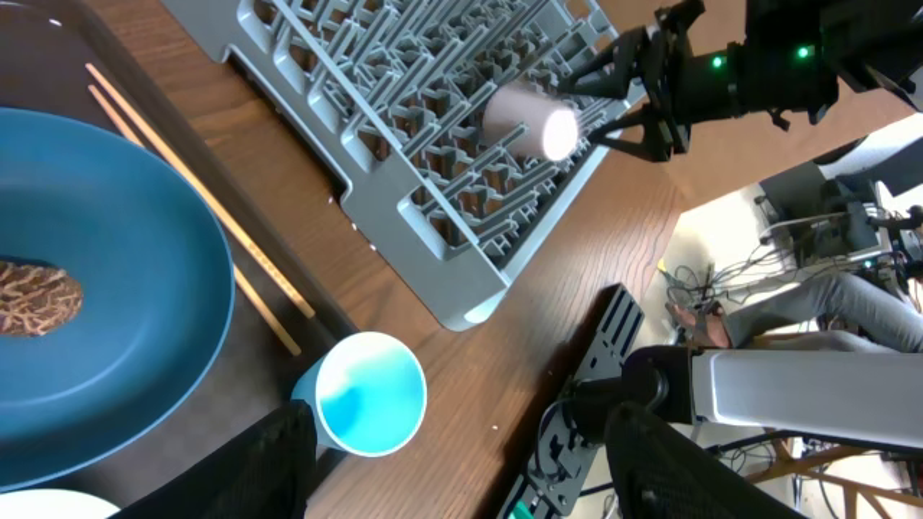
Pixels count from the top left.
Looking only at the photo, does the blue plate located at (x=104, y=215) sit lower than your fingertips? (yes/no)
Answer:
No.
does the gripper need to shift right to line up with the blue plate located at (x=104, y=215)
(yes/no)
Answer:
No.
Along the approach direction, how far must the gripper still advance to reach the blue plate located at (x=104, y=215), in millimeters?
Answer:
Around 216 millimeters forward.
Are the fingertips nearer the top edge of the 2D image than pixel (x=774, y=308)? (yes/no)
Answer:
No.
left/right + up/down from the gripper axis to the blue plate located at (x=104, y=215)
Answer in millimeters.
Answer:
Move 237 millimeters left and 36 millimeters down.
